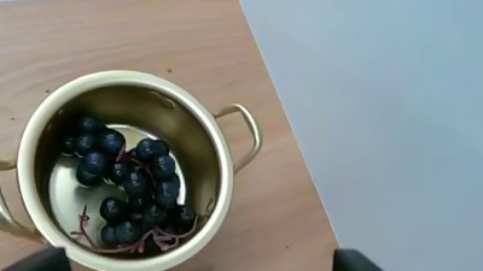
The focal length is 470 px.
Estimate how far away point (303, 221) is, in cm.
49.3
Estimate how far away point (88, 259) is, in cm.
32.6
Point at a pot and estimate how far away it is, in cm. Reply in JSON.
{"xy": [140, 105], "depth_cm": 41.8}
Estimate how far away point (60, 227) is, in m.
0.384
